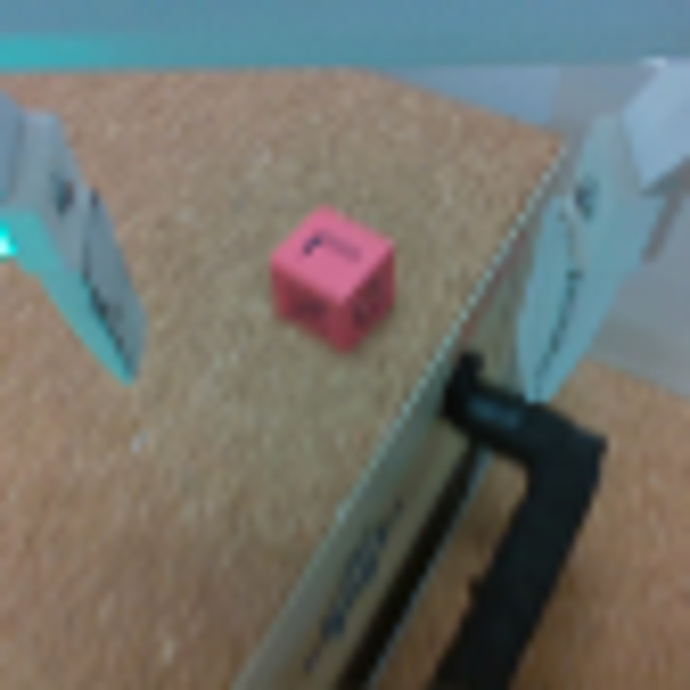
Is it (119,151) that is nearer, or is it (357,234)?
(357,234)

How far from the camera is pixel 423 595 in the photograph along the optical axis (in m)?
0.522

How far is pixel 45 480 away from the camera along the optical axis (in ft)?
1.012

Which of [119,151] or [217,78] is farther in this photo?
[217,78]

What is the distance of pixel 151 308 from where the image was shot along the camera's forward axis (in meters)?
0.353

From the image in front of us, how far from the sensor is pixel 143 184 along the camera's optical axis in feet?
1.290

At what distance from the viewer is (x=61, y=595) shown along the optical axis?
0.285 meters

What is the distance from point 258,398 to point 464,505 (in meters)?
0.265

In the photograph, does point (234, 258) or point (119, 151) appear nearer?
point (234, 258)

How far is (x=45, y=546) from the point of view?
295 millimetres

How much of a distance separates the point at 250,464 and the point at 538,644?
27.3 centimetres

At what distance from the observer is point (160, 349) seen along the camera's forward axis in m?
0.341

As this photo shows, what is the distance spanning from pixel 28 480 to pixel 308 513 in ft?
0.328

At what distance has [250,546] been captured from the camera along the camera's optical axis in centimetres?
29.5

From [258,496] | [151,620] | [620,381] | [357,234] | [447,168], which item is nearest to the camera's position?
[151,620]

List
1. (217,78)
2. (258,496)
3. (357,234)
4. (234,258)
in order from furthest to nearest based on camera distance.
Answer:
(217,78) > (234,258) > (357,234) > (258,496)

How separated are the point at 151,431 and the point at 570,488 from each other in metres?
0.182

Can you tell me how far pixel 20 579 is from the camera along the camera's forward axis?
28.8cm

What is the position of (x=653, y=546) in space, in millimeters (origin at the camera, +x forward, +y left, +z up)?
(535, -184, -123)

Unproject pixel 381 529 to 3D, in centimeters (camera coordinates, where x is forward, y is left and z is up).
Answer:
(40.0, -1.3, -8.5)

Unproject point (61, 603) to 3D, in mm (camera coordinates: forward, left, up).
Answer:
(283, 95, -84)

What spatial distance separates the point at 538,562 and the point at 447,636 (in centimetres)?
17.0

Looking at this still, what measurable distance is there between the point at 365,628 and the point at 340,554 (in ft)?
0.569
